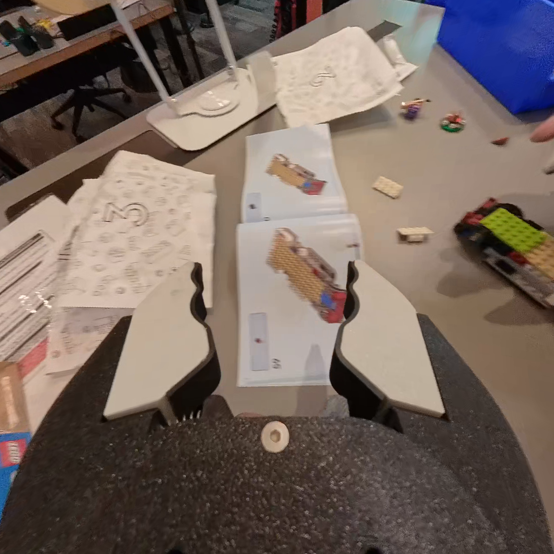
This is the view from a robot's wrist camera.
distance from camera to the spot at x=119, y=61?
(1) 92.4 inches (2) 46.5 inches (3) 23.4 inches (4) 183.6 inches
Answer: 2
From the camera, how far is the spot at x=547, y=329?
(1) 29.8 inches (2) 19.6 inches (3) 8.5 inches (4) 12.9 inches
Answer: 3
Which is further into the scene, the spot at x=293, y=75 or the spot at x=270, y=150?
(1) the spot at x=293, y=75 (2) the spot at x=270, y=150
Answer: 1
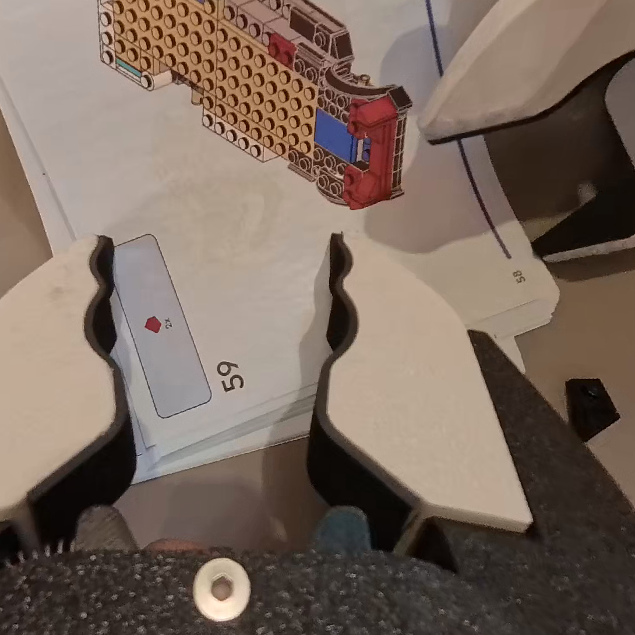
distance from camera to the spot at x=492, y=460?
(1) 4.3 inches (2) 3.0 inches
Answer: 2
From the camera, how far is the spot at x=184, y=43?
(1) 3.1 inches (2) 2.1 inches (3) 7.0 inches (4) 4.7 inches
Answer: 4
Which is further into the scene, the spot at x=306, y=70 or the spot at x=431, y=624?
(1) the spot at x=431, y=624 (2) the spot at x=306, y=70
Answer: 2
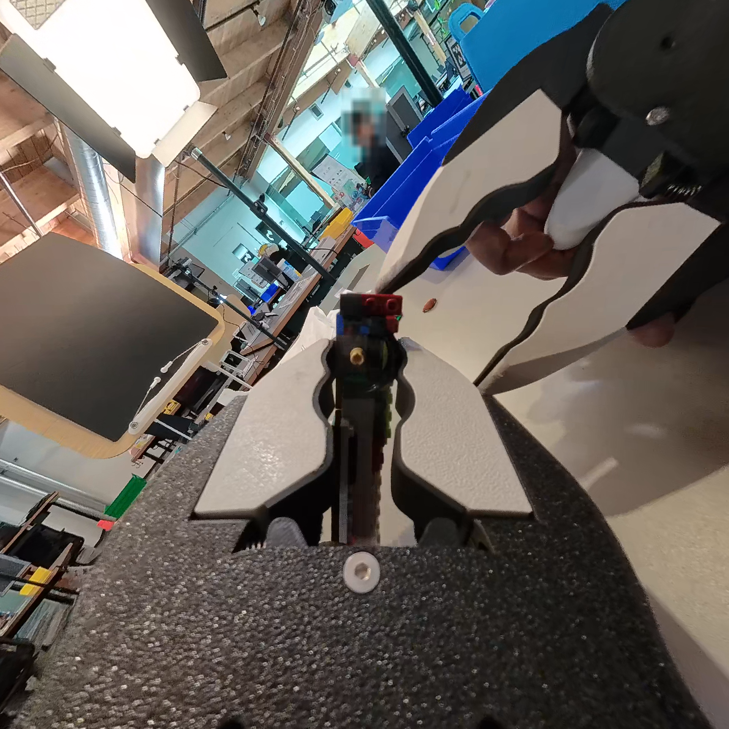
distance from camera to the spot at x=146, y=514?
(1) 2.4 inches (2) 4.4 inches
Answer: 1
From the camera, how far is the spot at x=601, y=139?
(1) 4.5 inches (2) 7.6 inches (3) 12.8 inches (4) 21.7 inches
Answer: 1
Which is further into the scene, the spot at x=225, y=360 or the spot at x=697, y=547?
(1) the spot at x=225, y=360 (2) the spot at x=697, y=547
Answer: 1
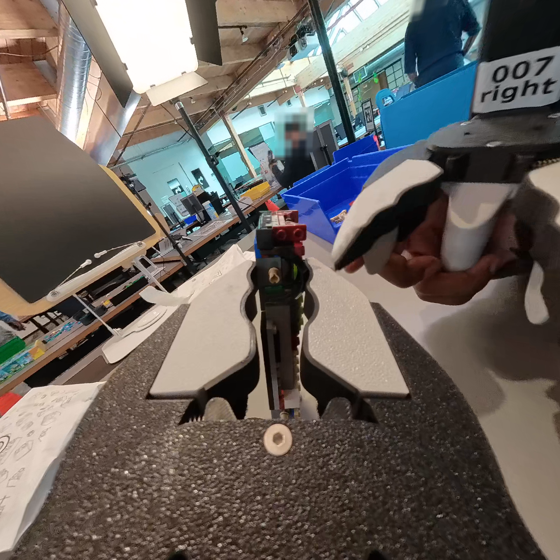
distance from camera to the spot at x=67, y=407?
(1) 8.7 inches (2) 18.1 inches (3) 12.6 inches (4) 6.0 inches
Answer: 3
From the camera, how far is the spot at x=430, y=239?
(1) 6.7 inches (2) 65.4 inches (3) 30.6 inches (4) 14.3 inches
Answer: 1
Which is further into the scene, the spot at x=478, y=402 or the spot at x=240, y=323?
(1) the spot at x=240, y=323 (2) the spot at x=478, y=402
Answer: 2
